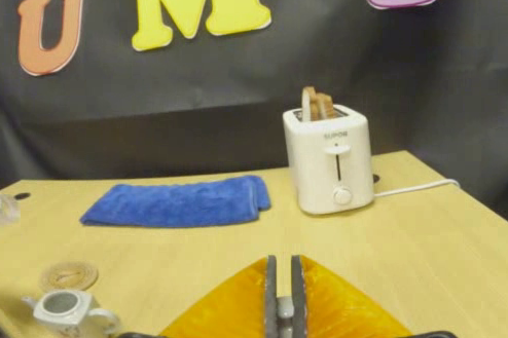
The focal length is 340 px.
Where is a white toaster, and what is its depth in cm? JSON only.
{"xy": [327, 143], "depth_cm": 47.1}
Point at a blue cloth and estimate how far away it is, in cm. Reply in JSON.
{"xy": [217, 202], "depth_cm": 56.7}
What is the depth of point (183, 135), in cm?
74.2
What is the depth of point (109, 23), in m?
0.725
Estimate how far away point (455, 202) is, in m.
0.449
